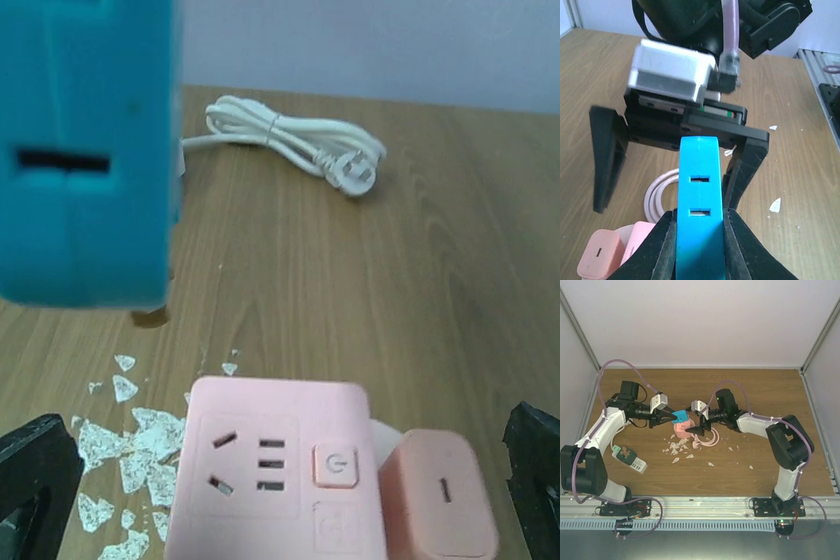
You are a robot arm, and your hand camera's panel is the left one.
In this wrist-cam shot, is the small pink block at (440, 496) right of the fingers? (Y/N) Y
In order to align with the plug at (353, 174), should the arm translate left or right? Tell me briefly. Right, I think.
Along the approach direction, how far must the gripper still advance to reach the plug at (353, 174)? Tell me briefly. Something like 29.1 centimetres.
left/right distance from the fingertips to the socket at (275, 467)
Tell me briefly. Roughly 0.5 centimetres left for the socket at (275, 467).
